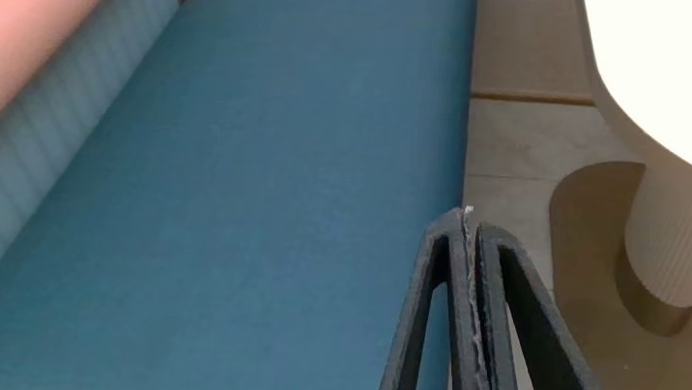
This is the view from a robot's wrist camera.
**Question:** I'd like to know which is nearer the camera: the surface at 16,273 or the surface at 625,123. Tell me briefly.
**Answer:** Should be the surface at 625,123.

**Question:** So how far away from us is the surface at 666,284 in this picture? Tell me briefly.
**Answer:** About 0.994 m.

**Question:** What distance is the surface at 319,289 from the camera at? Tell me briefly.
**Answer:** 0.594 m.

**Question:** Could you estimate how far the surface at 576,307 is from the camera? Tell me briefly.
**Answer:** Approximately 1.127 m.

